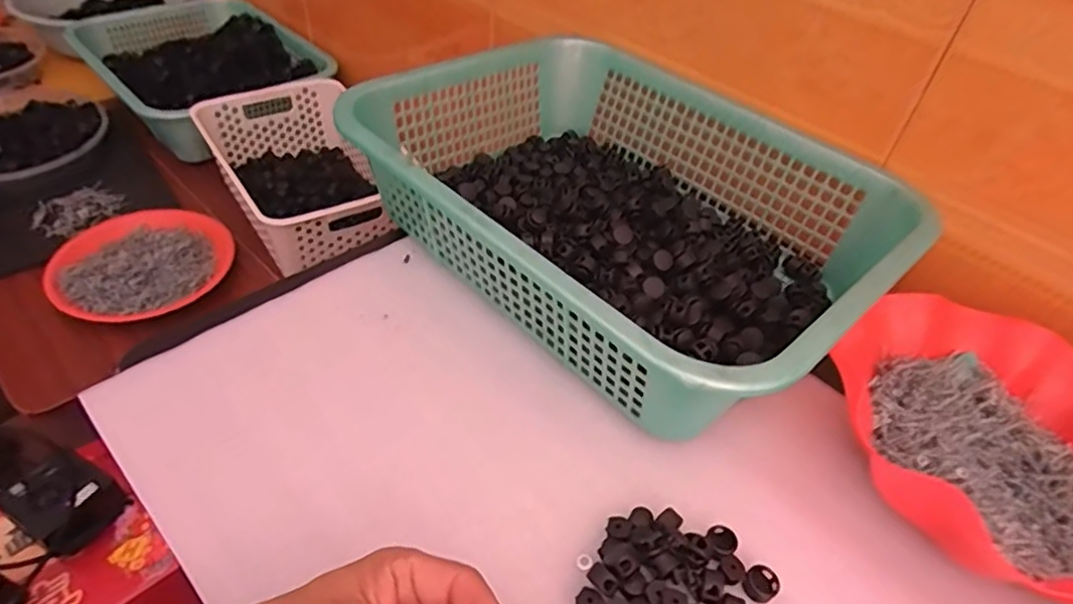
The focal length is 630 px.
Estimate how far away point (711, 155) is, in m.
0.444
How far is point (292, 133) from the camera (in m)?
0.795
